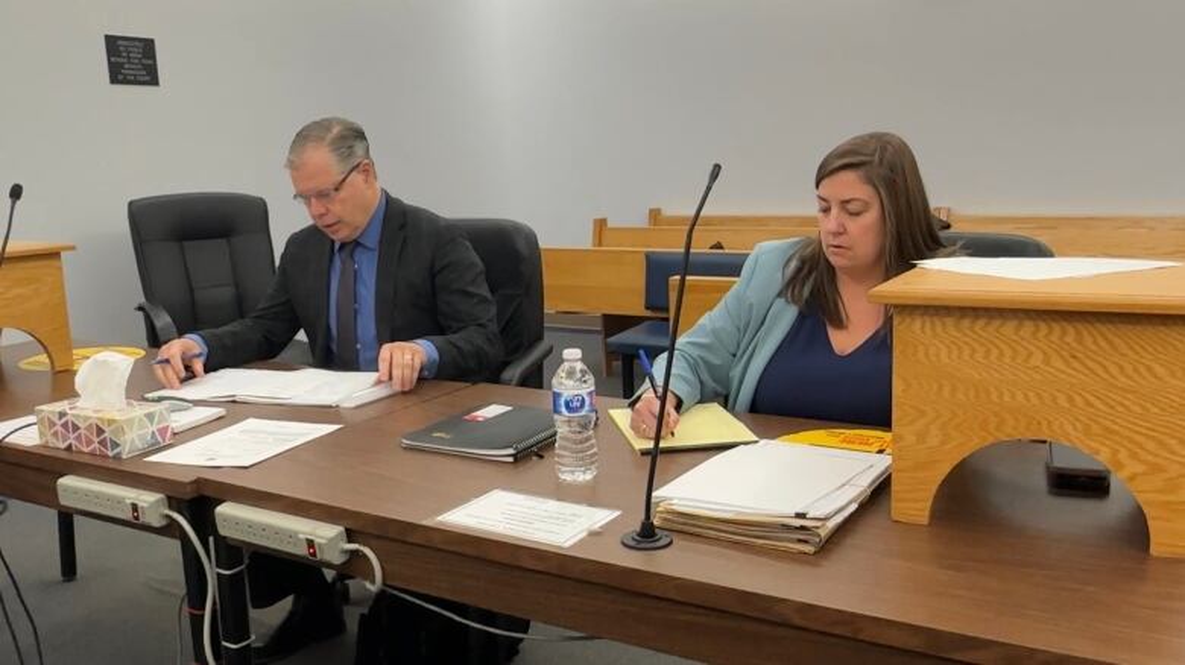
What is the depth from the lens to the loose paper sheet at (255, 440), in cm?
154.2
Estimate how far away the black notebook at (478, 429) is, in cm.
151.5
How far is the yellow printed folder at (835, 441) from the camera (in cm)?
144.3
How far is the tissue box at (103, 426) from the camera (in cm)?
152.0
